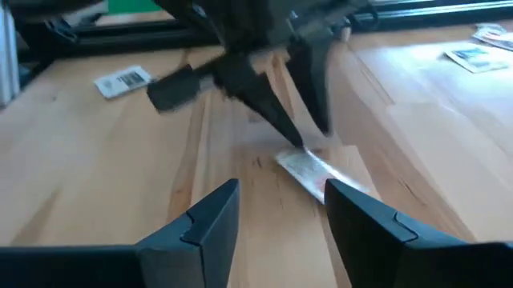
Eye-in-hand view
Would you say the small white packet at (x=129, y=79) is less than 60 centimetres from the gripper's fingertips?
A) Yes
B) No

A

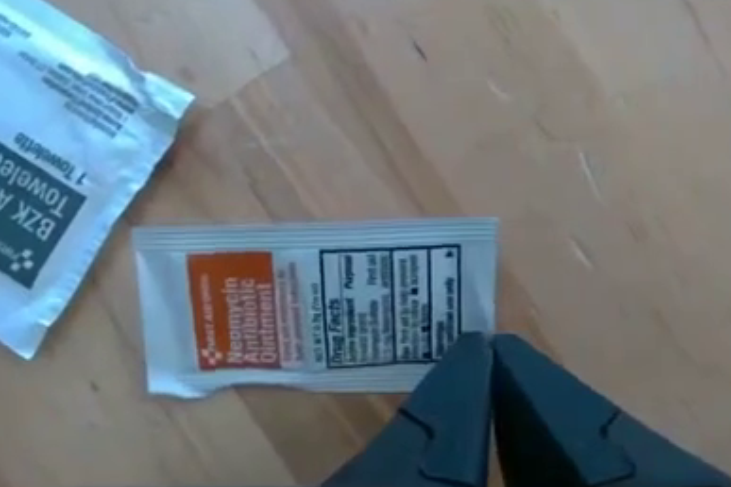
Would you say the white packet at (x=14, y=144) is less than 20 centimetres from the gripper's fingertips?
A) Yes
B) No

A

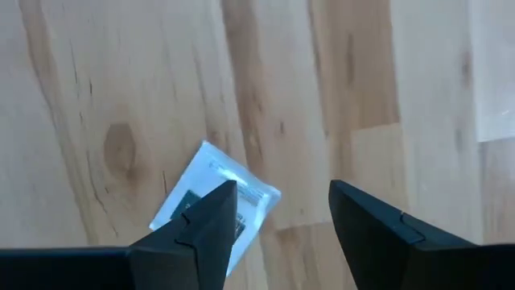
Would you say the white packet is less than 7 centimetres from the gripper's fingertips?
A) No
B) Yes

B

